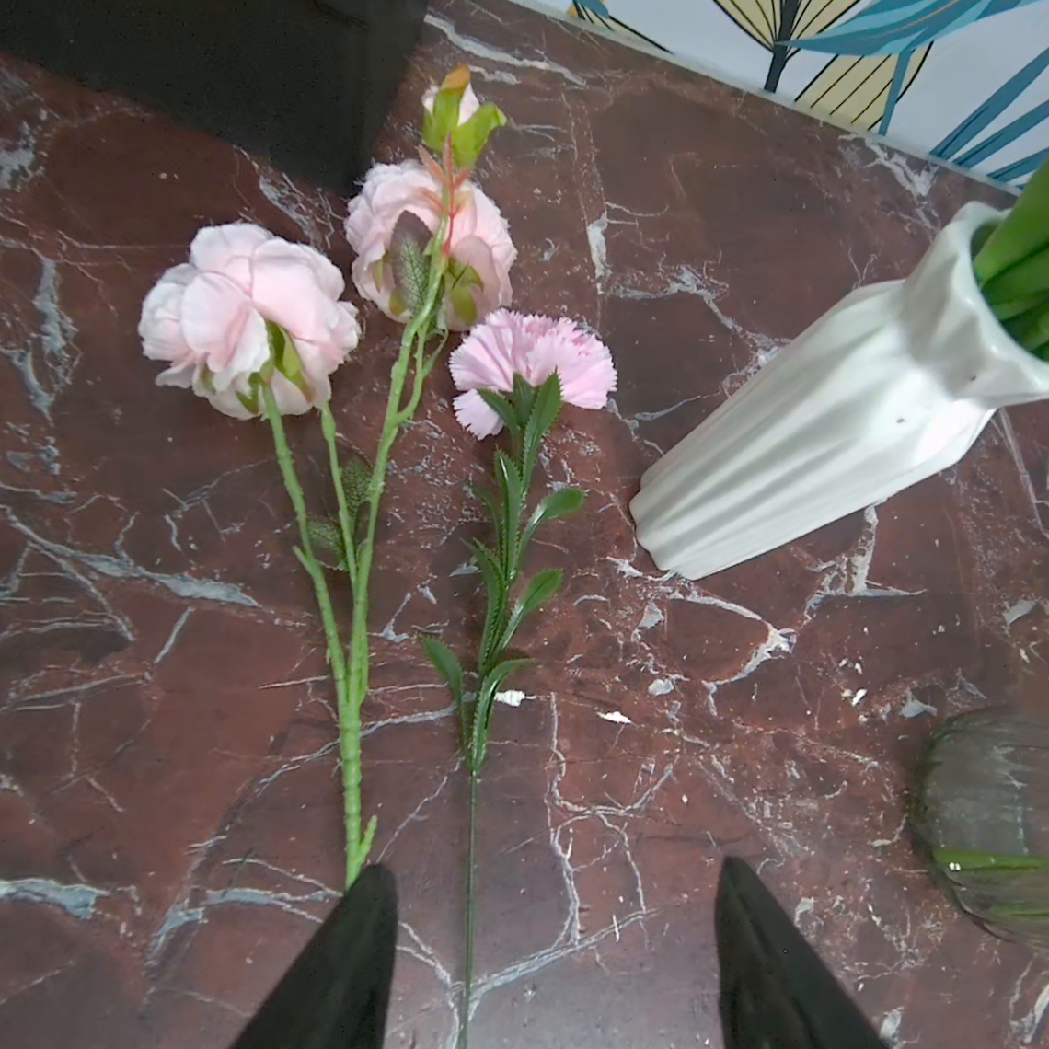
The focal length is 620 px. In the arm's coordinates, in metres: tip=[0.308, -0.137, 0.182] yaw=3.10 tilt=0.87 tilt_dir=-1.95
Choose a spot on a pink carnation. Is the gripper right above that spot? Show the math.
Pink carnation: at (533, 367)
Going straight down, the gripper lands at: (398, 810)
Error right in the image: about 0.036 m
Error up in the image: about 0.166 m
Image right, in the arm's axes = (cos(yaw), sin(yaw)) = (cos(3.10), sin(3.10)) = (-0.999, 0.042)
Image up, in the arm's axes = (-sin(yaw), cos(yaw)) = (-0.042, -0.999)
Move = error right * image right + error up * image up = 0.036 * (-0.999, 0.042) + 0.166 * (-0.042, -0.999) = (-0.043, -0.164) m
New position = tip + move = (0.308, -0.137) + (-0.043, -0.164) = (0.265, -0.301) m
Length of the move = sqrt((-0.043)^2 + (-0.164)^2) = 0.170 m
Lined up (within 0.02 m)? 0.170 >= 0.02, so no
